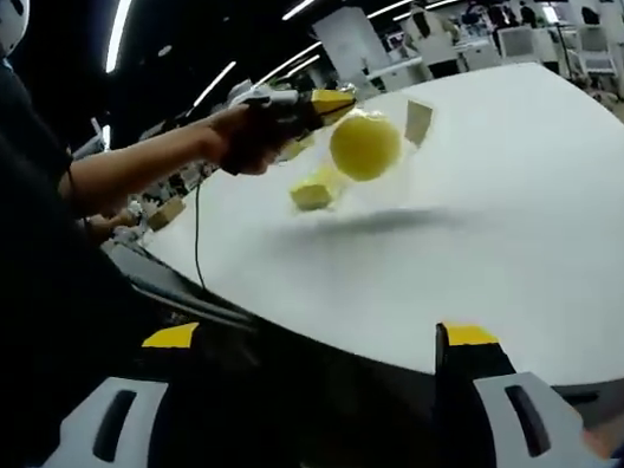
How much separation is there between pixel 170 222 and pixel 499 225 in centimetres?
141.6

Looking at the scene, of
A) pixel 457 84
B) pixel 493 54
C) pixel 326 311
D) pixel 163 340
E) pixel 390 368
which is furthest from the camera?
pixel 493 54

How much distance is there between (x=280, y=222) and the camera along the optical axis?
461 millimetres

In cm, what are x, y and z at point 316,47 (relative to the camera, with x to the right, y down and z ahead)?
(6.2, -412.7, 443.1)

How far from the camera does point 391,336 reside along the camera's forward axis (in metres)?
0.178

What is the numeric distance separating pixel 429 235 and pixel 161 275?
51.7 centimetres

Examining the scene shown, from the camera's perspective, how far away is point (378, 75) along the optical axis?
2.684 m

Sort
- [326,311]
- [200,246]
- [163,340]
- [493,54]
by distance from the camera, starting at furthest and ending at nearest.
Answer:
[493,54] → [200,246] → [326,311] → [163,340]

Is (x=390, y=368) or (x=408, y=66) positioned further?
(x=408, y=66)

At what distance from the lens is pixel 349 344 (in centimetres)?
19.3

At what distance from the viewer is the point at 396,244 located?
25.9 centimetres

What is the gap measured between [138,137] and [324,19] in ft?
15.817

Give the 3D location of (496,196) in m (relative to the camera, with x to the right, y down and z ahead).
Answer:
(0.206, -0.038, 0.220)

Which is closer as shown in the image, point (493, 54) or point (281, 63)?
point (493, 54)

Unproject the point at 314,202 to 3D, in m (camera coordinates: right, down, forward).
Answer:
(0.005, -0.054, 0.431)

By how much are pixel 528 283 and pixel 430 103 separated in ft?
2.192

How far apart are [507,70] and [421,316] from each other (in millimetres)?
1001

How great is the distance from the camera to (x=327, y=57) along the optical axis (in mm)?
4502

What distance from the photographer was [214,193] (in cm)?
114.6

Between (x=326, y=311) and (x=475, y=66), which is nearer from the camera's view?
(x=326, y=311)

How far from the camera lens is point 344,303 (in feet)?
0.764

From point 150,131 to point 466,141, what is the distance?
591.4 cm

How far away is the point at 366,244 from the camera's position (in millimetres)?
285
